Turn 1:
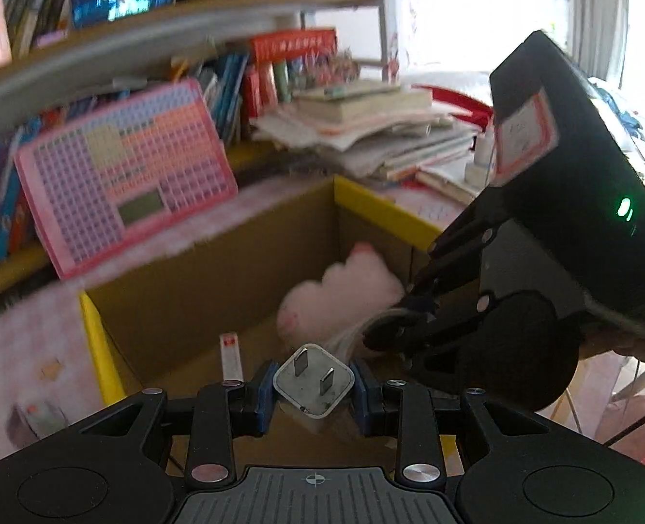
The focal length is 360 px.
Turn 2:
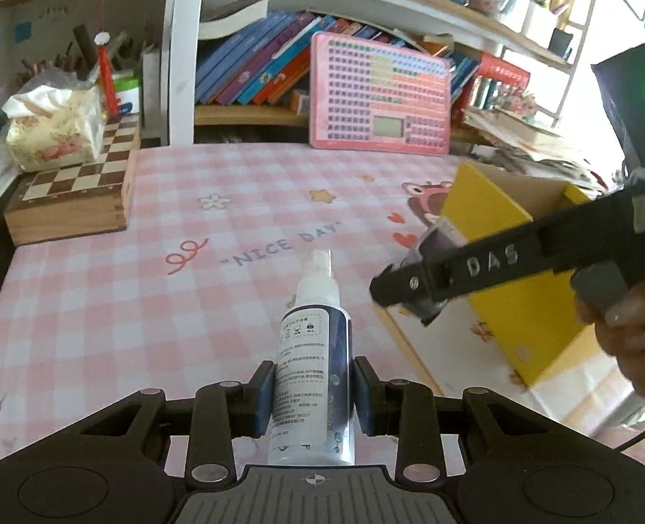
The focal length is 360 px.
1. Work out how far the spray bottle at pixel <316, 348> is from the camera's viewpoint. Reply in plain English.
The z-distance from the camera to the spray bottle at pixel <316, 348> is 0.131 m.
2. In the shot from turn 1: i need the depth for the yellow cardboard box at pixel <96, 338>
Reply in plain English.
The yellow cardboard box at pixel <96, 338> is at a depth of 0.189 m.
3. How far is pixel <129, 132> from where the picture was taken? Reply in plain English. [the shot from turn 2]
The distance from the camera to pixel <129, 132> is 0.447 m.
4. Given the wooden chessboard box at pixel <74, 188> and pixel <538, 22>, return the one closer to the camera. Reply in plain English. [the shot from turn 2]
Looking at the wooden chessboard box at pixel <74, 188> and pixel <538, 22>, the camera sits closer to the wooden chessboard box at pixel <74, 188>.
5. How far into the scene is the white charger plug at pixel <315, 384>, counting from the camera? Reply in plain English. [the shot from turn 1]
The distance between the camera and the white charger plug at pixel <315, 384> comes out to 0.127 m.
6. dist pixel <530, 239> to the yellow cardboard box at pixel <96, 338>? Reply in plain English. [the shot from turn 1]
Taking depth into account, pixel <530, 239> and the yellow cardboard box at pixel <96, 338> are 0.241 m apart.
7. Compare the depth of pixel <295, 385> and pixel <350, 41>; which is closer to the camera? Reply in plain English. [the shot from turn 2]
Depth-wise, of pixel <295, 385> and pixel <350, 41>, the nearer is pixel <295, 385>.
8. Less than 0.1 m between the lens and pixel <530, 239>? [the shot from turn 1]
No.
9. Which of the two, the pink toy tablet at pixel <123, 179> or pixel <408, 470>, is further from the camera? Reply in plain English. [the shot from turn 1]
Seen from the camera, of the pink toy tablet at pixel <123, 179> and pixel <408, 470> the further one is the pink toy tablet at pixel <123, 179>.
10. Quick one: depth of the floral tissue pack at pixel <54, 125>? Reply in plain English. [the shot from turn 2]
Judging by eye, the floral tissue pack at pixel <54, 125> is 0.308 m from the camera.
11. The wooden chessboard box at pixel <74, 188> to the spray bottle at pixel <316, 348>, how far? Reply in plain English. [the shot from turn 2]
The distance from the wooden chessboard box at pixel <74, 188> to the spray bottle at pixel <316, 348> is 0.344 m.
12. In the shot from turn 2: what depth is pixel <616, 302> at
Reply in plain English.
The scene depth at pixel <616, 302> is 0.121 m.
